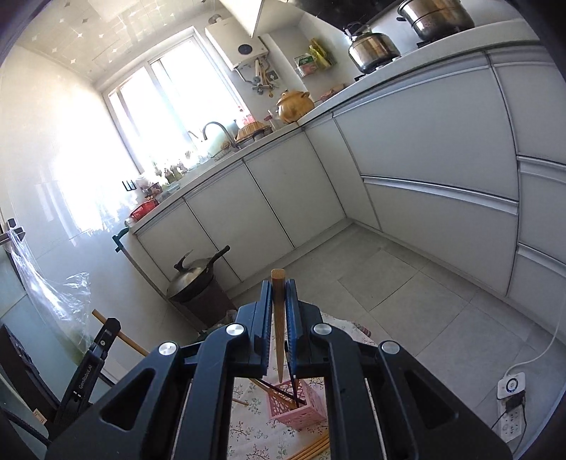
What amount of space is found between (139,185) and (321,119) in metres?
1.48

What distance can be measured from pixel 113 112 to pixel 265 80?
148.5 centimetres

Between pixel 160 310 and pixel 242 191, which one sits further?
pixel 242 191

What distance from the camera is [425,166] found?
0.53m

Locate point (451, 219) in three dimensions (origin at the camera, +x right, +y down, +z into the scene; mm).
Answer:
(542, -46, 528)

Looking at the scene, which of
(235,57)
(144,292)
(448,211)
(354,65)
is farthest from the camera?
(235,57)

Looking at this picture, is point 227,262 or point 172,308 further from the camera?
point 227,262

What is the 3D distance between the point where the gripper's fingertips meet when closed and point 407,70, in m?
0.57

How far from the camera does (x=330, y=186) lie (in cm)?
133.8

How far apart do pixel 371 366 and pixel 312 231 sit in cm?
136.0

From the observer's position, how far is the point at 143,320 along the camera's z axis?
830 millimetres

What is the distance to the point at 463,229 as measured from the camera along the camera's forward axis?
488 mm

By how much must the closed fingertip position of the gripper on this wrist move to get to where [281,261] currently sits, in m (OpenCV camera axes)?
(0.011, 0.143, 1.290)

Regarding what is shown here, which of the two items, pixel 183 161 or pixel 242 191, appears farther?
pixel 183 161

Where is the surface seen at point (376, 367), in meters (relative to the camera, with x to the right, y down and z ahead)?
(0.034, 0.047, 0.060)

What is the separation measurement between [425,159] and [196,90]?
74.48 inches

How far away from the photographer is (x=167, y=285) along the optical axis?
48.40 inches

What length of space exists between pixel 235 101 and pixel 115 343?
1.91 m

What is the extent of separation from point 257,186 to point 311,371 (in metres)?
1.23

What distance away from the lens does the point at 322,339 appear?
7.1 cm

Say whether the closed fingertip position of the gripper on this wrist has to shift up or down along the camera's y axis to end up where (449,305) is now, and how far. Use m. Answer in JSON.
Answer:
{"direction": "down", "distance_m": 0.224}

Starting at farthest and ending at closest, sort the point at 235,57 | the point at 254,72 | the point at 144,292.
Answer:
the point at 254,72, the point at 235,57, the point at 144,292

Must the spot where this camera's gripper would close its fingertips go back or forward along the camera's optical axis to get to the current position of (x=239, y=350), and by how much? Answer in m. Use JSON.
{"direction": "back", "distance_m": 0.060}

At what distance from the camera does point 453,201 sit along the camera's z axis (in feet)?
1.58

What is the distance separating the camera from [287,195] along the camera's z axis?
129.4 centimetres

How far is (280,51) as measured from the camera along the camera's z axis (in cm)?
121.4

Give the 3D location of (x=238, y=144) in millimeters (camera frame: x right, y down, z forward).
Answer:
(-280, -616, 1390)
